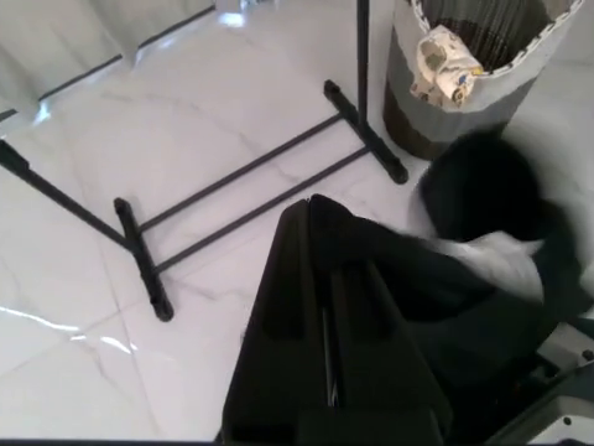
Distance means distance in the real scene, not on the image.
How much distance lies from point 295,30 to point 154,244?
87.7 cm

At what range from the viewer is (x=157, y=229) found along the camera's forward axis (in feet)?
3.683

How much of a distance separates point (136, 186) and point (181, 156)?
16.2 centimetres

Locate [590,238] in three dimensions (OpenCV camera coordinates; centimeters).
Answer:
(69.0, 3.7, 97.1)

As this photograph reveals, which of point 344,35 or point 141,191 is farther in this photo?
point 344,35

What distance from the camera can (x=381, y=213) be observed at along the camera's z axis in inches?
41.79

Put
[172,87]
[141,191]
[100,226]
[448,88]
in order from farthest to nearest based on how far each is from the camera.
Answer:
[172,87]
[141,191]
[100,226]
[448,88]

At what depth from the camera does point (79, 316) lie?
1.046 meters

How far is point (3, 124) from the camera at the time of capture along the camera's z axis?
1.378 metres

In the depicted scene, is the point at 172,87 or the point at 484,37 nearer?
the point at 484,37

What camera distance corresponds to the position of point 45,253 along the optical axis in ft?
3.747

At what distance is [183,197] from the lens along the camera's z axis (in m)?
1.162

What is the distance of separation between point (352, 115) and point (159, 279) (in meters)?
0.708

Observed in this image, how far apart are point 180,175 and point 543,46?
93.3 centimetres

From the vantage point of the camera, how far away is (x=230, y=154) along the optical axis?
1.206 meters

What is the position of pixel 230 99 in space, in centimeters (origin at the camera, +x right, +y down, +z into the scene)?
(-21.5, -39.9, 129.9)

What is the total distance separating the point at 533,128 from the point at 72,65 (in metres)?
1.490

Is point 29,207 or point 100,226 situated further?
point 29,207

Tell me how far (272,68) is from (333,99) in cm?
26.3

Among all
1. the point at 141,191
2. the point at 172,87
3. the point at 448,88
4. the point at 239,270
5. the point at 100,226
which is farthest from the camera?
the point at 172,87

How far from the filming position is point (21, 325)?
105.3cm

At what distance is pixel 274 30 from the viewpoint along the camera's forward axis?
1409mm

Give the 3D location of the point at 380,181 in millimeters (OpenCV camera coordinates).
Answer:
(225, -111, 1102)
